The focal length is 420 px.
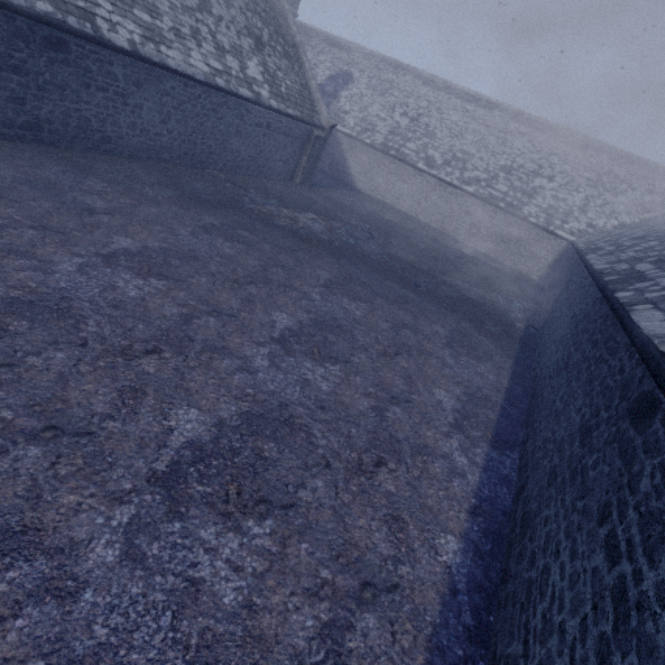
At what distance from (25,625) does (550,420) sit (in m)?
6.55

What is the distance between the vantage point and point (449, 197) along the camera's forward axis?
26.2m

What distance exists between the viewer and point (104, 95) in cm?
1110

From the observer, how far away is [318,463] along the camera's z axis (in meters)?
5.09

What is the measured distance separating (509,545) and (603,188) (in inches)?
1081

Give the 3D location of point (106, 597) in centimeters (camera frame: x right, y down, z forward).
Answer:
(-163, 191, 316)

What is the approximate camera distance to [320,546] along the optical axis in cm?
417

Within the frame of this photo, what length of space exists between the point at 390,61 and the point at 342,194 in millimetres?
16509

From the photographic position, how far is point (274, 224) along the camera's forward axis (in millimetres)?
12823

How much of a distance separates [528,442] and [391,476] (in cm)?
299

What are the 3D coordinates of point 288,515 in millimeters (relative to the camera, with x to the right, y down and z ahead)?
(-435, 1838, 4323)

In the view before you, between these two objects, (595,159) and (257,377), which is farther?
(595,159)

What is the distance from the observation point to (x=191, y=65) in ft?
41.5

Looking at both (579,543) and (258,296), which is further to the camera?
(258,296)

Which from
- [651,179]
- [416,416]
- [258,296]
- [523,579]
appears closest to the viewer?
[523,579]

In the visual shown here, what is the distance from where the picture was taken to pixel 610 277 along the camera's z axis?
826 cm

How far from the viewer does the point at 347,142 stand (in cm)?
2847

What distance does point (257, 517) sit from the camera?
4176 millimetres

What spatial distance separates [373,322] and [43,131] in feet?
31.3

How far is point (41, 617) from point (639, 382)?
5.43m

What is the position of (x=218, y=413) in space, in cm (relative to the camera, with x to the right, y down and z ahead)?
(-137, 97, 513)

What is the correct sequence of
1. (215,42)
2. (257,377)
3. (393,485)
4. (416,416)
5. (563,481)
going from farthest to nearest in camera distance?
(215,42), (416,416), (257,377), (393,485), (563,481)

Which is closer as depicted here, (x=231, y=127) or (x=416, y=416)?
(x=416, y=416)
